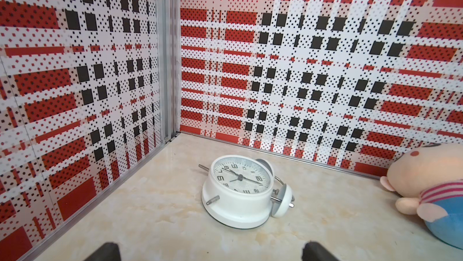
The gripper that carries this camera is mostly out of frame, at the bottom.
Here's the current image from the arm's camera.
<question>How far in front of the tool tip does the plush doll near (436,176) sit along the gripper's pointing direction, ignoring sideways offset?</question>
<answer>18.9cm ahead.</answer>
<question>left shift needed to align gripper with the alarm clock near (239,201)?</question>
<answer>nope</answer>
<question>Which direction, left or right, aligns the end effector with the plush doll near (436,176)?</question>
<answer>Right, as far as I can tell.</answer>
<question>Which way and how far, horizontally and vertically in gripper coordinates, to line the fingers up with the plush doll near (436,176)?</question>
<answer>Move the gripper 35.9cm to the right and 9.3cm down.</answer>
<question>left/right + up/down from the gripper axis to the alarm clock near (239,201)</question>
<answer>It's 4.2cm to the right and 9.7cm down.</answer>
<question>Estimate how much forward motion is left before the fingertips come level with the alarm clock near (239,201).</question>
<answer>Roughly 14.1cm ahead of the tips.</answer>
